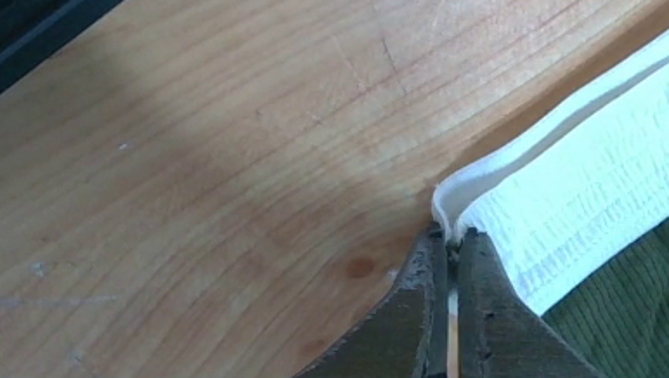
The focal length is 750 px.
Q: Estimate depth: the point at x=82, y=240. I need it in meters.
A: 0.134
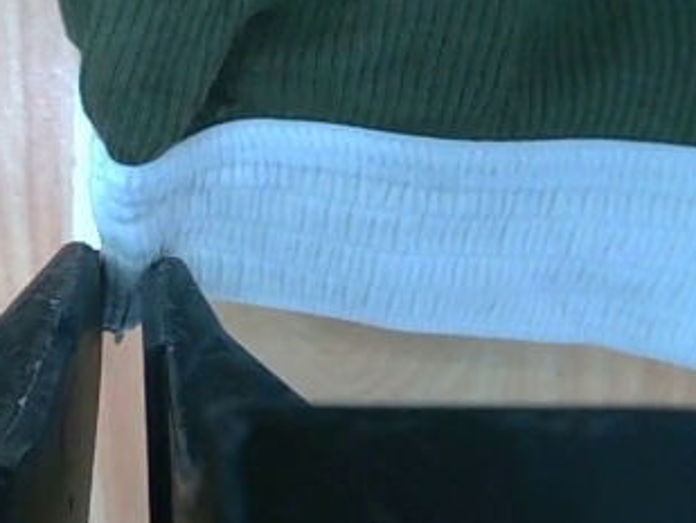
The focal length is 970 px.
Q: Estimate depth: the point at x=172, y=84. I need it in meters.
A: 0.137
